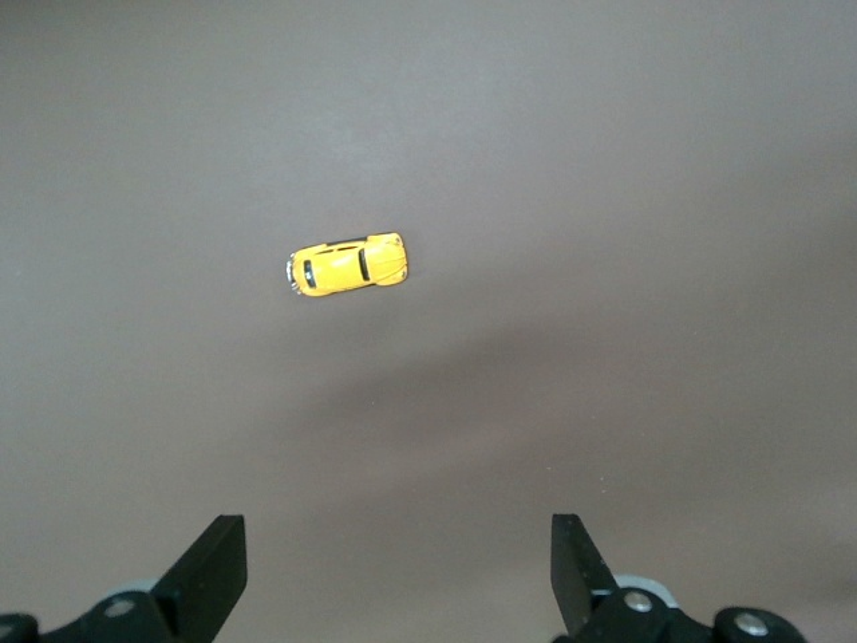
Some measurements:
What's the end-to-end length of the yellow beetle car? (Unit: millimetres)
About 114 mm.
More than 20 mm wide: is that true of the yellow beetle car? (Y/N)
Y.
